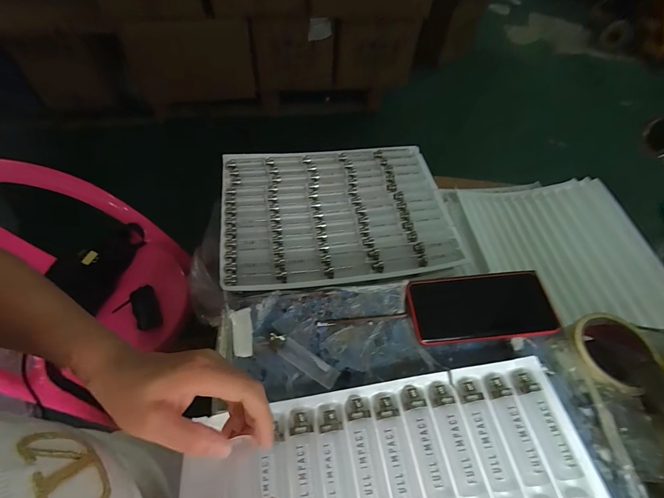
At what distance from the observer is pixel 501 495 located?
280 millimetres

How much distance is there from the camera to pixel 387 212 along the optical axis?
68.6 cm

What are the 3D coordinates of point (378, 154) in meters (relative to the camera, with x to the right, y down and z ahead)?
(0.110, -0.225, 0.790)

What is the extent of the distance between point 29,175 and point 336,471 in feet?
2.869

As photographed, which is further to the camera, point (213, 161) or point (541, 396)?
point (213, 161)

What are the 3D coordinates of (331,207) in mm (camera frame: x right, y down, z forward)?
(-1, -85, 692)

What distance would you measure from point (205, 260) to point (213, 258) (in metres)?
0.019

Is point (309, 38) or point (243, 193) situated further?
point (309, 38)

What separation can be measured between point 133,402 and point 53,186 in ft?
2.570

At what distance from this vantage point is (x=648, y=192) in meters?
1.420

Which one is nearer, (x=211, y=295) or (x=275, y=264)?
(x=275, y=264)

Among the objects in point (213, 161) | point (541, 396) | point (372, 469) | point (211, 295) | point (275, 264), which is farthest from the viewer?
point (213, 161)

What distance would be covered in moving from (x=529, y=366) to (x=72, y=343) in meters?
0.394

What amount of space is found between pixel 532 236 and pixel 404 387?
69.1 centimetres

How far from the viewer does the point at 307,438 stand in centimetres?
29.0

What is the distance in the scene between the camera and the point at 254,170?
73.5 centimetres

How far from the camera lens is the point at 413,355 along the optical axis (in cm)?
36.6

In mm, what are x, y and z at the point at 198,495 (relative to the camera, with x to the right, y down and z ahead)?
(-112, 208, 281)

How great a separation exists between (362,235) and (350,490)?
0.446m

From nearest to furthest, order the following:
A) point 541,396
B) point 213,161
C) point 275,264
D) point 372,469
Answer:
point 372,469 → point 541,396 → point 275,264 → point 213,161

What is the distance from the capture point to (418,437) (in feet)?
0.944

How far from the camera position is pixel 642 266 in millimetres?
798

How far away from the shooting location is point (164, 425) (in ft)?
0.696
